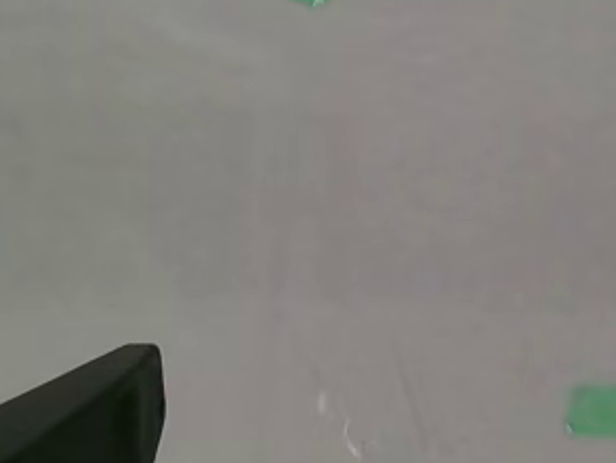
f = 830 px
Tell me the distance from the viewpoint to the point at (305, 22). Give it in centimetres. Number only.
36.7
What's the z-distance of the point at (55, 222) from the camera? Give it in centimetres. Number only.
34.3
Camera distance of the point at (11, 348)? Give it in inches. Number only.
12.8
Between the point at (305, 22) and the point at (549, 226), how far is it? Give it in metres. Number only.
0.140
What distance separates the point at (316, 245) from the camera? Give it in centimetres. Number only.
32.5
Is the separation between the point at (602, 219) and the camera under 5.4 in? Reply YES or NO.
NO.
